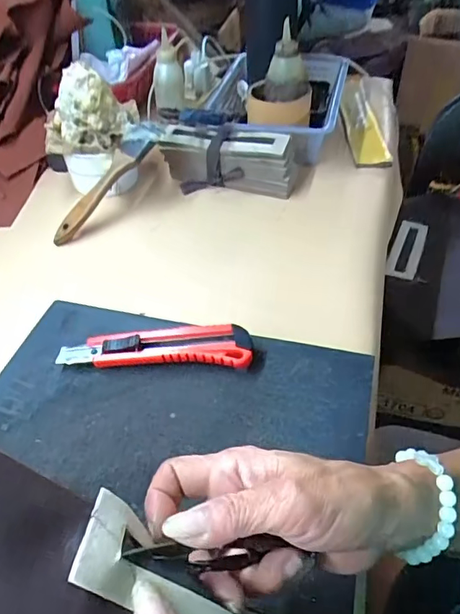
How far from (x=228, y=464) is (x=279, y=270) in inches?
16.34

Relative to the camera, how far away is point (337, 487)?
0.204 metres

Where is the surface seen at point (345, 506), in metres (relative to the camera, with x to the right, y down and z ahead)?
(0.049, 0.084, 0.200)

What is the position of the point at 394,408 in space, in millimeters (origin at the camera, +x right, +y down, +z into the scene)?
(260, 160, 748)

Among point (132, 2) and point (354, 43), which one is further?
point (354, 43)

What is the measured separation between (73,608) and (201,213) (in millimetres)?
459

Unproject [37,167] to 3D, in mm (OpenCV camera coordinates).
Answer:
(-256, -185, 629)

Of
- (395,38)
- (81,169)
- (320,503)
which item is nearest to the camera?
(320,503)

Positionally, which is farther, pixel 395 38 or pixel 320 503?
pixel 395 38

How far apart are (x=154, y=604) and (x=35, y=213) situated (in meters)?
0.512

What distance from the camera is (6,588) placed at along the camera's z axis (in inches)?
6.14

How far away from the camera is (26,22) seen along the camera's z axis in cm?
59.8

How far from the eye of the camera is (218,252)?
591mm

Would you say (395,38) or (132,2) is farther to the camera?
(395,38)

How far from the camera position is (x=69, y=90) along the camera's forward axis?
1.669ft

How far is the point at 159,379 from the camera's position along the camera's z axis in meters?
0.380

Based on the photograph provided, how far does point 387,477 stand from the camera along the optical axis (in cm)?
22.3

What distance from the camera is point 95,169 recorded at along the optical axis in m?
0.563

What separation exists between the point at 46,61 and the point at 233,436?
57.2 centimetres

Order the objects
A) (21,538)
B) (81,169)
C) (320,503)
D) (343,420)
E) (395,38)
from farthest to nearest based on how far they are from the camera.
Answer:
(395,38) → (81,169) → (343,420) → (320,503) → (21,538)

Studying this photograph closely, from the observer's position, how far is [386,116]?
0.704 m

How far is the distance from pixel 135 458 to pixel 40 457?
0.228 ft

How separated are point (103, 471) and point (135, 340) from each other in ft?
0.329
